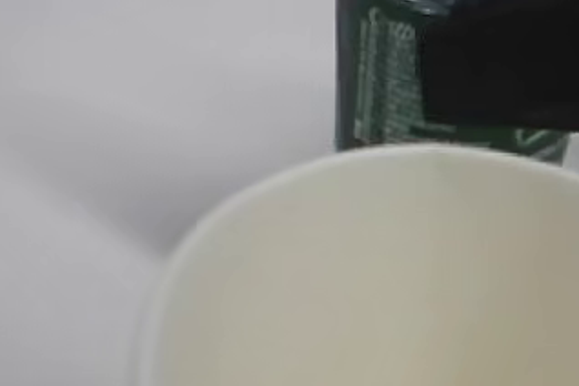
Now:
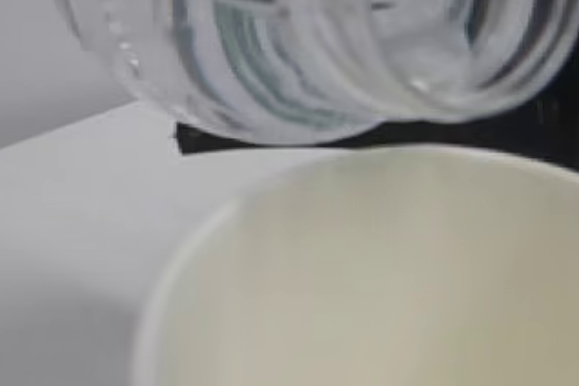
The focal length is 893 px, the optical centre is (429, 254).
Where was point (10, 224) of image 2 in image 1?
[82, 20]
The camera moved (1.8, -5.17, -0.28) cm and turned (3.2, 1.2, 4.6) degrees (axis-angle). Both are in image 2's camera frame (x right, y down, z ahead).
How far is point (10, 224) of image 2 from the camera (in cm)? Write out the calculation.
Match in image 1: (82, 20)
Lens distortion: small
With the camera's turn undone = (82, 20) rotated by (-3.2, -1.2, -4.6) degrees = (49, 100)
Parallax in y = 100 - 224 = -124 px
Pixels from centre = 100 - 254 = -154 px
Depth = (focal length * move down - pixels from centre * move ahead) / parallax = (893 * (-5.17) - (-154) * (-0.28)) / (-124) = (-4616.81 - 43.12) / (-124) = -4659.93 / (-124) = 37.6 cm
